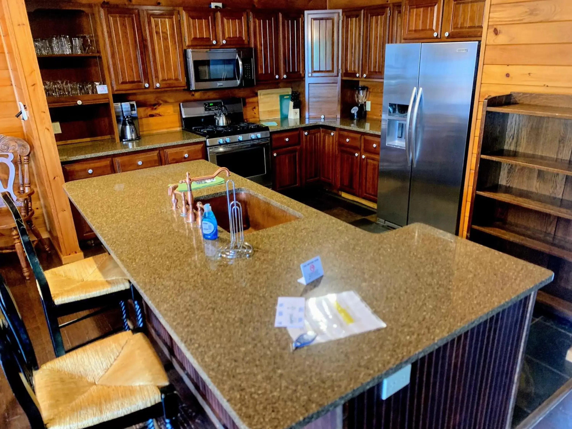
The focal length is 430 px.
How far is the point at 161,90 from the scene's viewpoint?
414 centimetres

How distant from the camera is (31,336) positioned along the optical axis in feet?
8.70

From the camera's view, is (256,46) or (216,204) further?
(256,46)

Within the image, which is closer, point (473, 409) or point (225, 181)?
point (473, 409)

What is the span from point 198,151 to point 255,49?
1.32m

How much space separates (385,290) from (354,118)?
3.77m

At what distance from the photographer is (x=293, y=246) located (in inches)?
68.7

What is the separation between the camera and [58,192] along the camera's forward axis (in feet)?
10.9

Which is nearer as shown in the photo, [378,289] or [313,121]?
[378,289]

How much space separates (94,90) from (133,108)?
15.0 inches

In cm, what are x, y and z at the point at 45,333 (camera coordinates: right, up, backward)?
(-151, -75, -268)

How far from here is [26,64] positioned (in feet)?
9.67

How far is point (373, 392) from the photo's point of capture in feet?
3.80

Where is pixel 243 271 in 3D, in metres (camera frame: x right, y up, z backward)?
(-0.16, -0.21, -1.54)

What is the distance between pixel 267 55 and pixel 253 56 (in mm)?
198

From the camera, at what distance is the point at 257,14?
14.5 feet

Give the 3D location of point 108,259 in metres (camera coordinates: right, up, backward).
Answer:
(-0.92, -0.23, -2.23)

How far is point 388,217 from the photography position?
417 cm

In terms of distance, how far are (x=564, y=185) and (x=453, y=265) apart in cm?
153

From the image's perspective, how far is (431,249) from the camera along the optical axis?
168 cm

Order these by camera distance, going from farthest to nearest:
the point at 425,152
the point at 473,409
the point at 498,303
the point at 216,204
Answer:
the point at 425,152
the point at 216,204
the point at 473,409
the point at 498,303

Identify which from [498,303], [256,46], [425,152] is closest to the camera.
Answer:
[498,303]

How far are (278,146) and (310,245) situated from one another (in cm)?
302
